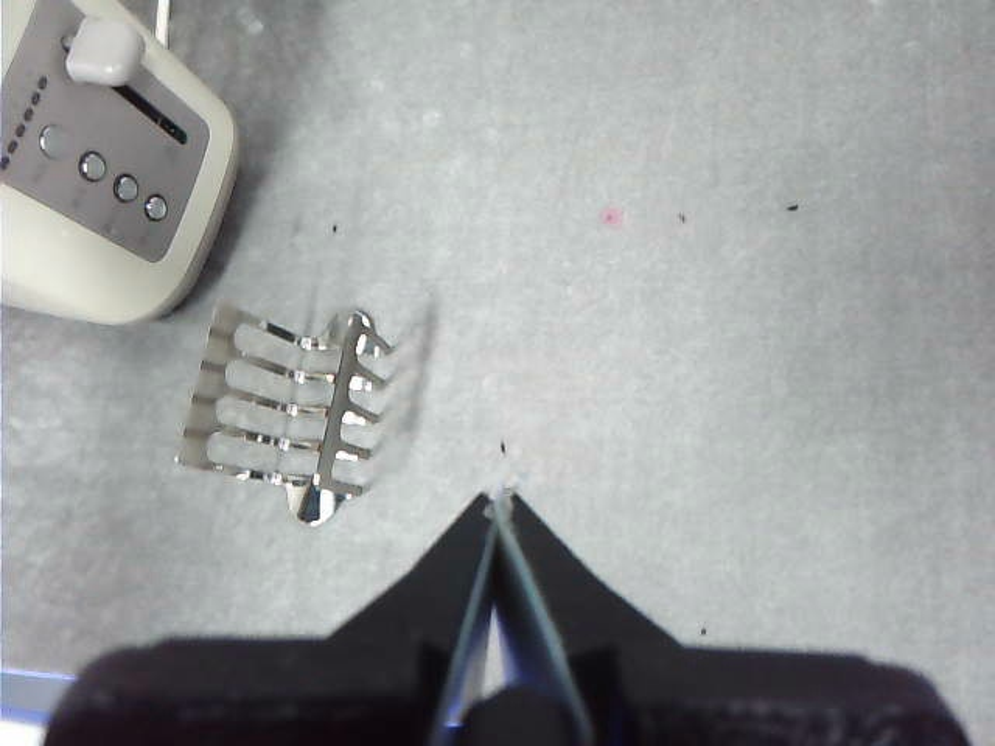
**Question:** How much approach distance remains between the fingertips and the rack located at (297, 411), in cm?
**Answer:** 22.8 centimeters

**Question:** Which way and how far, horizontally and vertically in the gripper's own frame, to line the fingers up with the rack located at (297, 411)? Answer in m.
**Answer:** 0.113 meters to the left, 0.084 meters down

